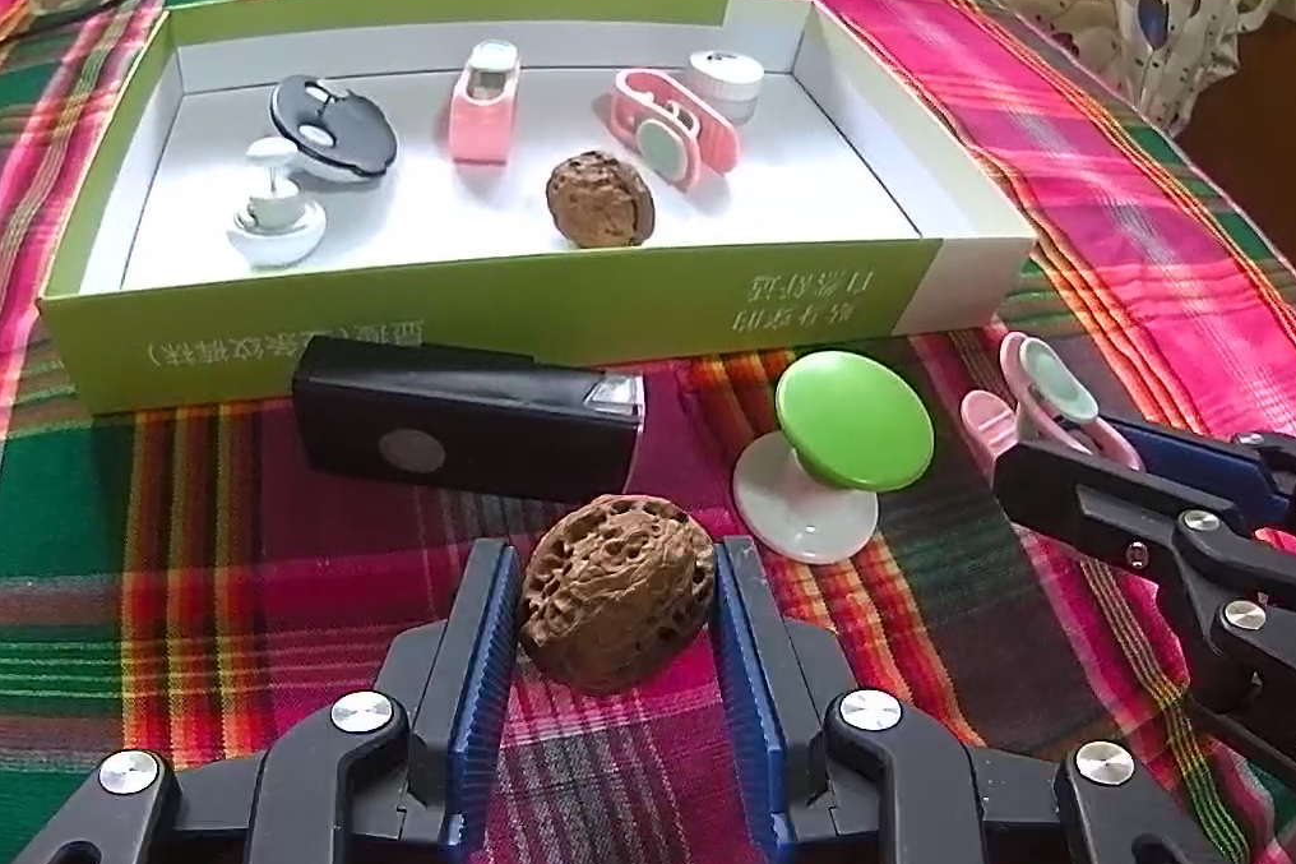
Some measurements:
Trimming one side off the image so that the part of the green box at (848, 135) is cut out, which side goes, the right or left?
=> Right
Suppose the green box at (848, 135) gets bumped rightward in the photo. Does that move it toward the centre?
=> No
